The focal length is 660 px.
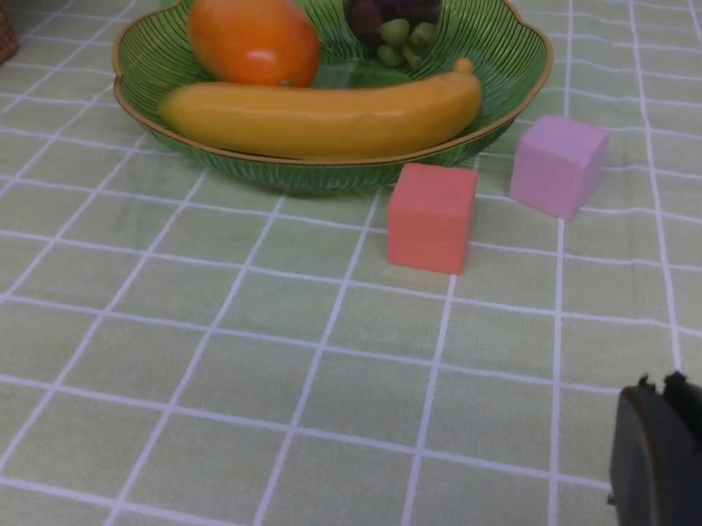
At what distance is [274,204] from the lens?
1.126ft

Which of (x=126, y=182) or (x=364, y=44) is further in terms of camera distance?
(x=364, y=44)

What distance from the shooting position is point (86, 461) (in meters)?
0.241

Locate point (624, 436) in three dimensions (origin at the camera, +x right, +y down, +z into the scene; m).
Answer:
(0.041, 0.026, 0.097)

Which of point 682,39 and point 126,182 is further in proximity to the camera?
point 682,39

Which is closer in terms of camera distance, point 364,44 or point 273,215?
point 273,215

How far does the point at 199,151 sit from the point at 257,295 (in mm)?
78

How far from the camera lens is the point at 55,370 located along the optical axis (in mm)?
272

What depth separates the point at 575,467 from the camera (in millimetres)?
227

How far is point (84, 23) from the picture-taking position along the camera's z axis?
1.673 feet

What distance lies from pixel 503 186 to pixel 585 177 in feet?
0.161

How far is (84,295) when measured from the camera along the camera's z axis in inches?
11.92

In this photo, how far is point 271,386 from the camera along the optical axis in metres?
0.260

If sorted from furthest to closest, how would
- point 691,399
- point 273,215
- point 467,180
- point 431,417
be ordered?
point 273,215 → point 467,180 → point 431,417 → point 691,399

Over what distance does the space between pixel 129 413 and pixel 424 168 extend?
0.161 metres

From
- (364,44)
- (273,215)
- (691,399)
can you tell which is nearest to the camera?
(691,399)

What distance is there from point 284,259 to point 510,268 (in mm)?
105

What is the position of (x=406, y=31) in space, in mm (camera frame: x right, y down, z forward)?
(35, -144, 413)

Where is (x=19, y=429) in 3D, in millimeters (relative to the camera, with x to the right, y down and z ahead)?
(-121, 61, 253)

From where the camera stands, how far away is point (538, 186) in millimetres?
320

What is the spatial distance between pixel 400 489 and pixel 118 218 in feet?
0.662

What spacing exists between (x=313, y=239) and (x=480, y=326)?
3.70 inches

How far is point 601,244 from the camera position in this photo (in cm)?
30.9
